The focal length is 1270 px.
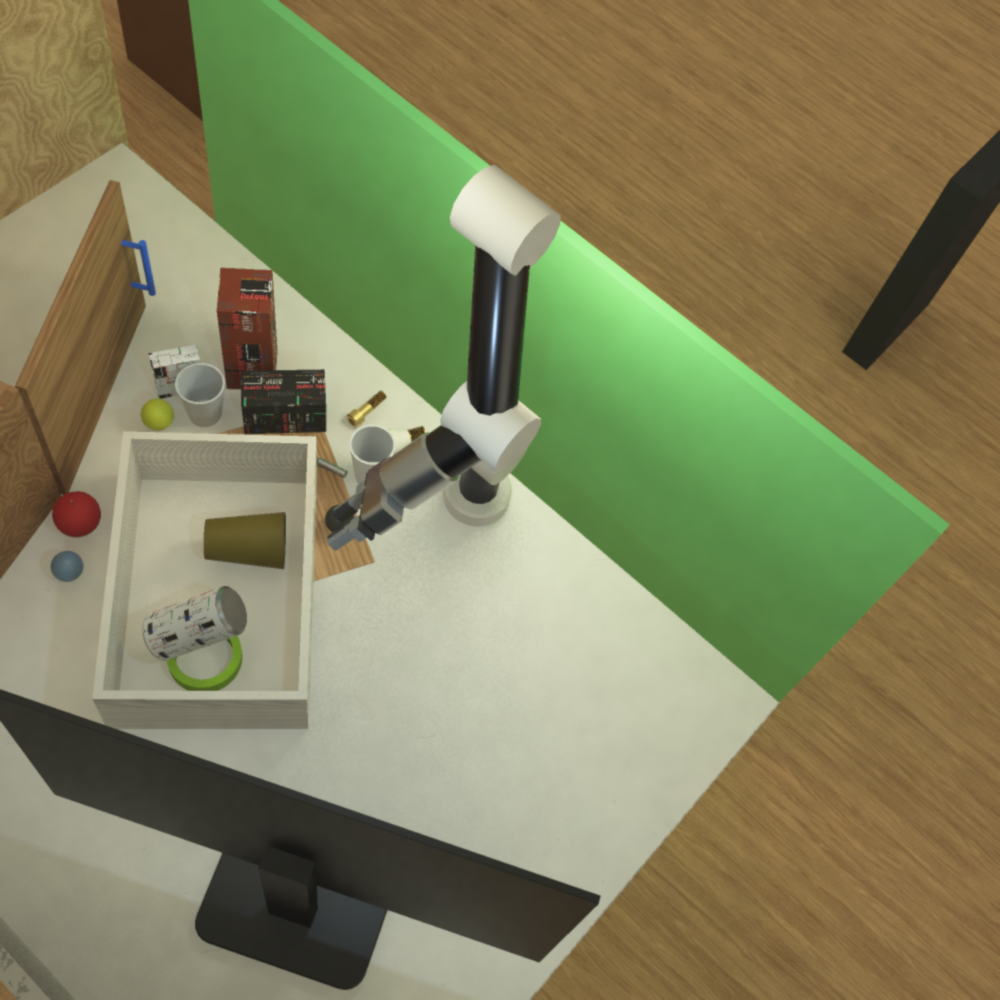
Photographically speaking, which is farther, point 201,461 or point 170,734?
point 201,461

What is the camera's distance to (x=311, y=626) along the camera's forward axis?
1.736 metres

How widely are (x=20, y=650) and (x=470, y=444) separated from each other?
73.8cm

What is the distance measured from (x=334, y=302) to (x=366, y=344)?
9.8 cm

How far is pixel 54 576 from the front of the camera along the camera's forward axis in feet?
5.677

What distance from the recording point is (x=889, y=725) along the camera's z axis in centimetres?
244.7

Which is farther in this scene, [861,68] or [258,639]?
[861,68]

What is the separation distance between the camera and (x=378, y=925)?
62.23 inches

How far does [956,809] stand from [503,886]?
4.883ft

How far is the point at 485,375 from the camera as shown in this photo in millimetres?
1331

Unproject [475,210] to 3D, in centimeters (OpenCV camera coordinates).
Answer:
(-2.4, -28.2, 124.1)

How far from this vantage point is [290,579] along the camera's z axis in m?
1.787

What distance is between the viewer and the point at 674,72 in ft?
10.493

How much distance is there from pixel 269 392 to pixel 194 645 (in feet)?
1.314

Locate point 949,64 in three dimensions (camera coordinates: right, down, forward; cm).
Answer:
(117.7, -114.0, 333.2)

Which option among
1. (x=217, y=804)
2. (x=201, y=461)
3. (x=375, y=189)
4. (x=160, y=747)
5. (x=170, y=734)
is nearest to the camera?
(x=160, y=747)

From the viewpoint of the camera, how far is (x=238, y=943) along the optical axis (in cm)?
155.2
